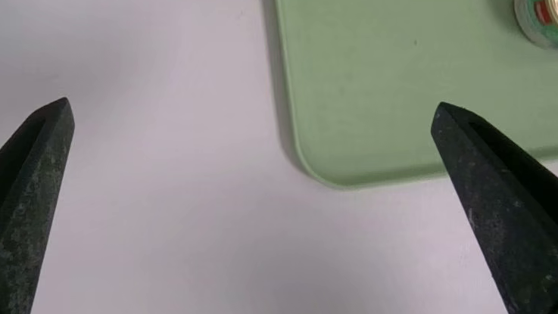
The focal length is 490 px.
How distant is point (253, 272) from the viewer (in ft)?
1.05

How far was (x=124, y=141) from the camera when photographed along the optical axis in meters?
0.30

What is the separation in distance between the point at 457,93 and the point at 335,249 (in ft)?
0.42

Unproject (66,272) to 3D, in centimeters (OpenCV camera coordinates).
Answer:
(-13.6, 7.4, 30.1)

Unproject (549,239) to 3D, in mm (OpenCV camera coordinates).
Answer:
(44, 14, 88)

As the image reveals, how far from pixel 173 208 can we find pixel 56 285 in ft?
0.29

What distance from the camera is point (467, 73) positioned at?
330 mm

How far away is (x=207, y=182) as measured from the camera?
311 mm

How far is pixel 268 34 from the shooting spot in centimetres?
31.0

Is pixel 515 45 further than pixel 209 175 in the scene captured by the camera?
Yes

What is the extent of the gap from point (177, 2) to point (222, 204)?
0.433ft

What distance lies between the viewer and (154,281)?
1.019 feet

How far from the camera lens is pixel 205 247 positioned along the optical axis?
31.4cm

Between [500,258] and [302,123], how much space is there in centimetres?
21.7

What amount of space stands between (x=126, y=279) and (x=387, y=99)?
0.20 metres

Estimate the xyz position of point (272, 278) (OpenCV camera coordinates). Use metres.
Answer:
(-0.005, 0.079, 0.322)

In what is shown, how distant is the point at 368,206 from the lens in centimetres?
32.9

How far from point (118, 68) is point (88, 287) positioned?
14.1cm

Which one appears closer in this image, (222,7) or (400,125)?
(222,7)

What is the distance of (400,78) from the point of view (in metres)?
0.32
